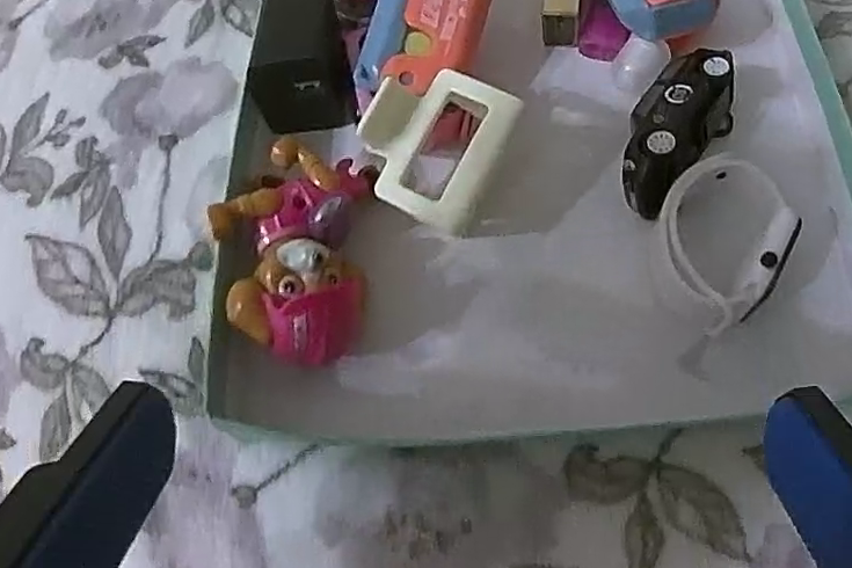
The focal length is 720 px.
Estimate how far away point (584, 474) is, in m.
0.21
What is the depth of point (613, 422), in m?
0.22
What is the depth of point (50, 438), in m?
0.22
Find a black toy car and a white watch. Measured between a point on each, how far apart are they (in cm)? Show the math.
Black toy car: pixel (685, 113), depth ≈ 24.4 cm
White watch: pixel (718, 181), depth ≈ 26.1 cm
Difference across the image ≈ 3.0 cm
Depth difference = 26.1 − 24.4 = 1.7 cm
Total distance = √(difference across the image² + depth difference²) = √(3.0² + 1.7²) = 3.4 cm
